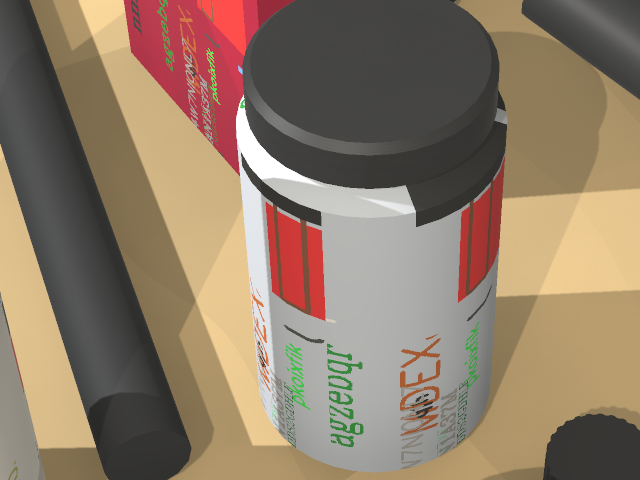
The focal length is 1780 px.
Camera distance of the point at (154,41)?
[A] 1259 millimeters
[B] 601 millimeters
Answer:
[B] 601 millimeters
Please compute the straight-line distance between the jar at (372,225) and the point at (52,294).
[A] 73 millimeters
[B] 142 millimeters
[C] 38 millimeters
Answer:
[B] 142 millimeters
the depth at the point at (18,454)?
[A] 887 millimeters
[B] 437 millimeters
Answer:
[B] 437 millimeters
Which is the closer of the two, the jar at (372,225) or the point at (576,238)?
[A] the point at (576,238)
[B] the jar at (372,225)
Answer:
[B] the jar at (372,225)
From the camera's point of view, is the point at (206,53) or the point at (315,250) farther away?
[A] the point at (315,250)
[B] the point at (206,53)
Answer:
[B] the point at (206,53)
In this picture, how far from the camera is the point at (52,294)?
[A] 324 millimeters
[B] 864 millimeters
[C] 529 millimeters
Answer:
[C] 529 millimeters
